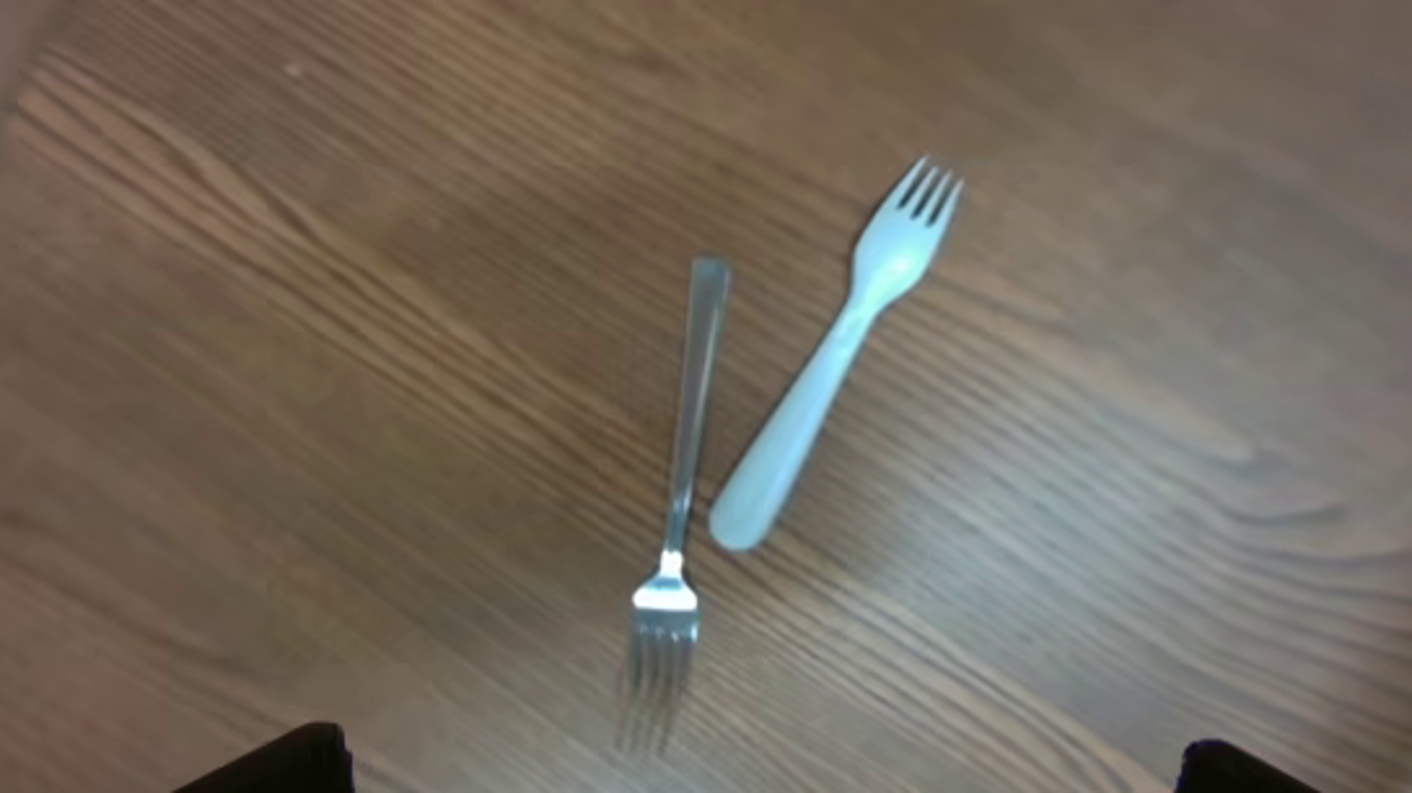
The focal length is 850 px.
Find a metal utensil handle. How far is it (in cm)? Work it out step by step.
Position in the image: (708, 273)
Opposite edges: (678, 552), (713, 258)
Span in the image = √((713 - 678)² + (552 - 258)²) = 296 px
Physical span ≈ 11.0 cm
Depth = focal length · physical span / span in the image = 850 · 11.0 / 296 = 31.6 cm
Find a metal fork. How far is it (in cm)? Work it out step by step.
Position in the image: (664, 599)
Opposite edges: (647, 745), (715, 257)
Span in the image = √((715 - 647)² + (745 - 257)²) = 493 px
Physical span ≈ 18.6 cm
Depth = focal length · physical span / span in the image = 850 · 18.6 / 493 = 32.1 cm
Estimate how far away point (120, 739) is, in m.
0.331
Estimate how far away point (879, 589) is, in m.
0.316
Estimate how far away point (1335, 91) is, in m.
0.301
